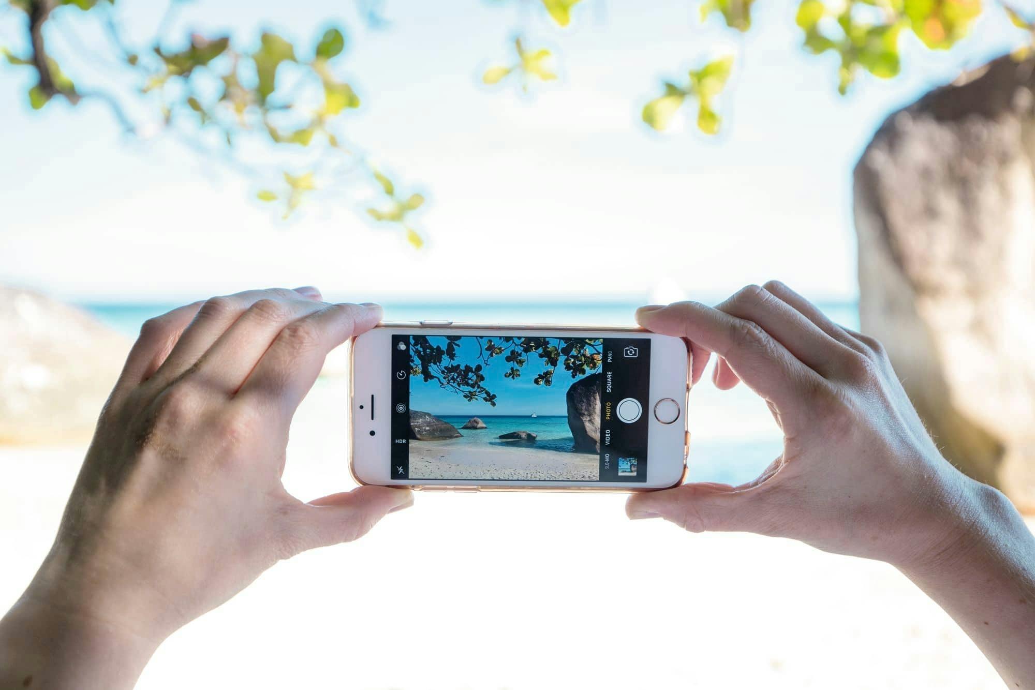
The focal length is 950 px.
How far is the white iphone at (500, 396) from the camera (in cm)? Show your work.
Opposite edges: (350, 404), (688, 408)
True size across the line of sight ≈ 13.5 cm
Size in pixels = sqrt((688 - 350)^2 + (408 - 404)^2) = 338 px
Depth = focal length * true size / size in pixels = 950 * 13.5 / 338 = 37.9 cm
